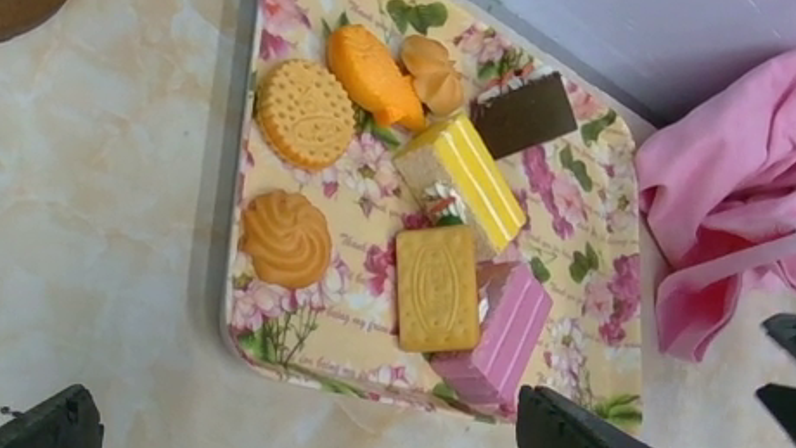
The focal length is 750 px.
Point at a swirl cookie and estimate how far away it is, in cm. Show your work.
Location: (286, 230)
Edges: (280, 284), (293, 193)
Apparent size = sqrt((293 - 280)^2 + (284 - 193)^2) = 92 px
Actual size: about 3.8 cm
Depth = focal length * actual size / apparent size = 750 * 3.8 / 92 = 31.0 cm
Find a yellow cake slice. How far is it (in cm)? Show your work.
Location: (443, 161)
Edges: (424, 130), (497, 251)
Apparent size = sqrt((497 - 424)^2 + (251 - 130)^2) = 141 px
Actual size: about 6.8 cm
Depth = focal length * actual size / apparent size = 750 * 6.8 / 141 = 36.2 cm
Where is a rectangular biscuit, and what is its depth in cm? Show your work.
Location: (433, 251)
Edges: (432, 228), (440, 351)
Apparent size = sqrt((440 - 432)^2 + (351 - 228)^2) = 123 px
Actual size: about 5.6 cm
Depth = focal length * actual size / apparent size = 750 * 5.6 / 123 = 34.1 cm
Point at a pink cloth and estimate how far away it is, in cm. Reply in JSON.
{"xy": [770, 194], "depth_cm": 53.6}
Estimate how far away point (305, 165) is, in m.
0.32
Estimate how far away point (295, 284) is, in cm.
31.0
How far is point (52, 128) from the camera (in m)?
0.27
